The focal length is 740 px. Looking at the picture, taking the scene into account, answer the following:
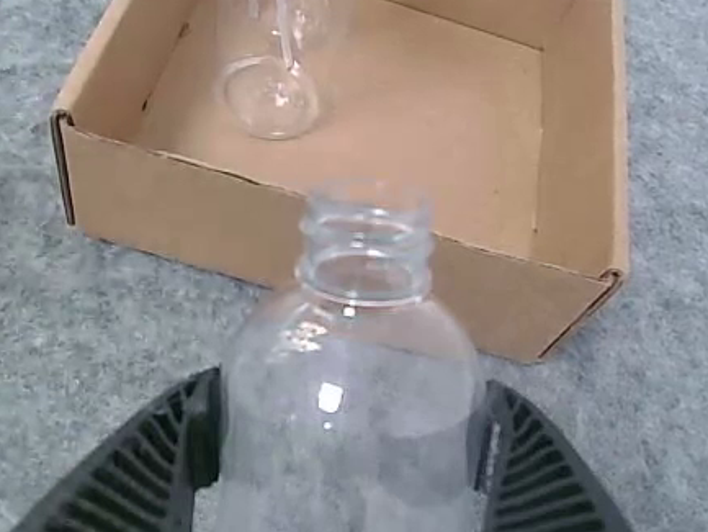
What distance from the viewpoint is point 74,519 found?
0.090m

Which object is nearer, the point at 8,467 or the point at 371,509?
the point at 371,509

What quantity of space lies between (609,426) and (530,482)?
14.2cm

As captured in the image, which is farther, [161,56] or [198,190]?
[161,56]

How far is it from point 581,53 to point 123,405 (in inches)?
8.07

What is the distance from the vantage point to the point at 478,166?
0.921 ft

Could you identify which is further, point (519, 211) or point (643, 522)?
point (519, 211)

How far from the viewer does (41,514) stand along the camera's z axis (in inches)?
3.52

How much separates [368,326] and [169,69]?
18.2 cm

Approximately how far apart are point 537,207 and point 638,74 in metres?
0.105

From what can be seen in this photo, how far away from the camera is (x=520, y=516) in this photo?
99mm

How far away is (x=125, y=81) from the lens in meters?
0.225

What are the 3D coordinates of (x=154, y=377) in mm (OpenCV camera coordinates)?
(-57, 32, 211)

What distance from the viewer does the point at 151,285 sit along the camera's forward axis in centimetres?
22.5

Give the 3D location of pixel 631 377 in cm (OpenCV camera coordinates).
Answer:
(9.2, 3.7, 24.7)

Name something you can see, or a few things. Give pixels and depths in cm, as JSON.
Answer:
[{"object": "open bottle", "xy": [357, 346], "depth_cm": 12.3}]

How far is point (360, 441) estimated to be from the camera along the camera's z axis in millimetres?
119

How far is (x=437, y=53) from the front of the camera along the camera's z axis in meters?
0.309
